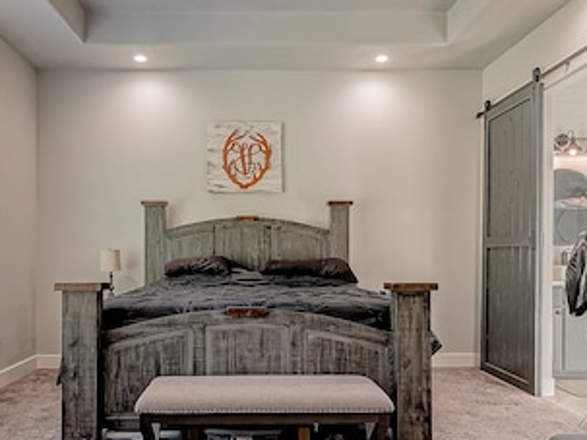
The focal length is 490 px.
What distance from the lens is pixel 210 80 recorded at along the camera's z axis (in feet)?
16.0

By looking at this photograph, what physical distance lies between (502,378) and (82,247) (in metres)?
4.03

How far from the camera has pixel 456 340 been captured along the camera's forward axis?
4.90 m

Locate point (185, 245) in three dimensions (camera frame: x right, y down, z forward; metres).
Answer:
(-1.05, 0.26, 4.62)

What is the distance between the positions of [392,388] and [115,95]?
148 inches

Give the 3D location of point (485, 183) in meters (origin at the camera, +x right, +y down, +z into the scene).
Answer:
(1.76, -0.32, 4.84)

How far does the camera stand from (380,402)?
88.5 inches

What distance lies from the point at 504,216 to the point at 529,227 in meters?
0.43

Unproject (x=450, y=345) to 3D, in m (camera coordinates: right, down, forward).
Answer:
(1.51, 1.26, 4.89)

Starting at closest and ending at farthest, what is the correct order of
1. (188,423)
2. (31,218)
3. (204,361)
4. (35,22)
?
(188,423) < (204,361) < (35,22) < (31,218)

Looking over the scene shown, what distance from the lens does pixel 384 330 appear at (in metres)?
2.76

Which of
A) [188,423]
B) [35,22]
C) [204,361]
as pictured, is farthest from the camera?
[35,22]

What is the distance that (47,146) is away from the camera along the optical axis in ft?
15.3

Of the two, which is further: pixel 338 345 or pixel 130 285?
pixel 130 285

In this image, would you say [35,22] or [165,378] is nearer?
[165,378]

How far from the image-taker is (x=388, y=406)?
2.25 m

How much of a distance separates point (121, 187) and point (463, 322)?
3.60 metres

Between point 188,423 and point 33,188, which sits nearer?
point 188,423

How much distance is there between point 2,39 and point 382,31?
318 cm

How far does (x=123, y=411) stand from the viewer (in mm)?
2548

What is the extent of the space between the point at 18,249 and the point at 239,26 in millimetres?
2748

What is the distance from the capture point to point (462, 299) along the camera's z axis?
4928mm

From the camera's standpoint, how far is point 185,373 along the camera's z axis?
8.59 ft
